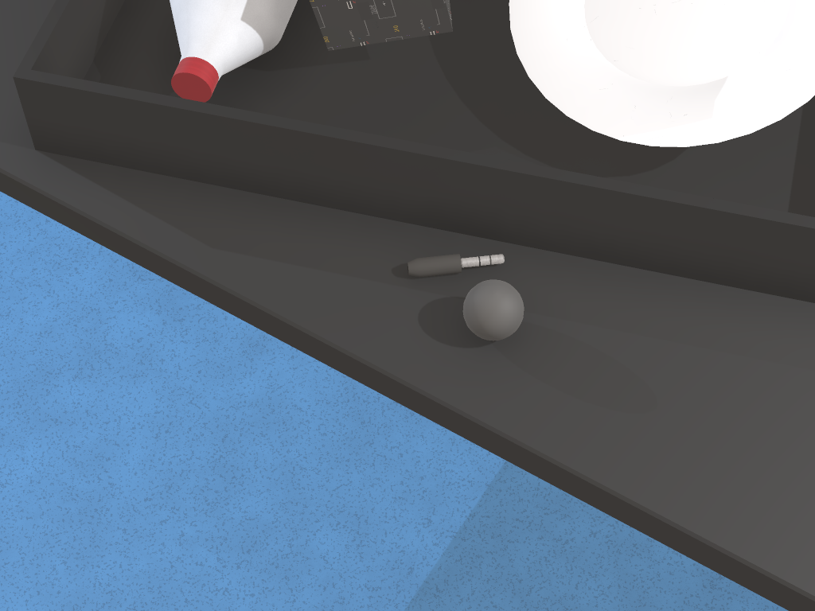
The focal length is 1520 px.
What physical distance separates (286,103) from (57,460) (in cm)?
71.6

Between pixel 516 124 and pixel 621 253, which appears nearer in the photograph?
pixel 621 253

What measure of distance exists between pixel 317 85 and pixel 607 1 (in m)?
0.222

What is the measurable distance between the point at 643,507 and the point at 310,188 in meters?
0.321

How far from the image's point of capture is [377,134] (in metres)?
1.105

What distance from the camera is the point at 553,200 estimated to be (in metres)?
1.002

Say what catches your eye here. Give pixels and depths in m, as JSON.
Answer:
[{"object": "plug", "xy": [448, 264], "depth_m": 1.024}]

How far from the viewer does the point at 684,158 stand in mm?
1090

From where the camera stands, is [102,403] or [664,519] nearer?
[664,519]

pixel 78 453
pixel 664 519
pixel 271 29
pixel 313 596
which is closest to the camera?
pixel 664 519

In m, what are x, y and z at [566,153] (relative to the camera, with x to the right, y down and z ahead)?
(0.114, -0.110, 1.093)

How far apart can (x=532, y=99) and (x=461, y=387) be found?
0.257 metres

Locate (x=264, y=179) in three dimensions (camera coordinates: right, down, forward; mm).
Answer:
(-100, -88, 1062)

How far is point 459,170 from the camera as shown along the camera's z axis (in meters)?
1.001

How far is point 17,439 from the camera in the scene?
1705mm

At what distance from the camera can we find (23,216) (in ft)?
6.212

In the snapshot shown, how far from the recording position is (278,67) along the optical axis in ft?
3.758

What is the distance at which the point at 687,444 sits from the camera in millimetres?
955
